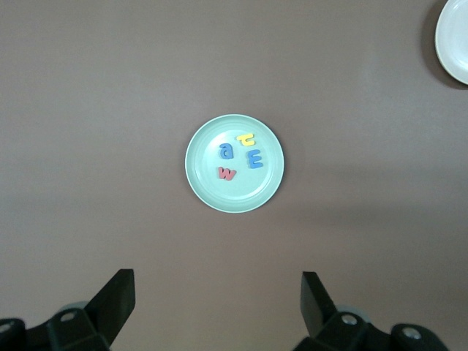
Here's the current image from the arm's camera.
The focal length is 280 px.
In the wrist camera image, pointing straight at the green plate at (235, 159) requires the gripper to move up.
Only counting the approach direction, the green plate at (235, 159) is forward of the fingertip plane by 17 inches.
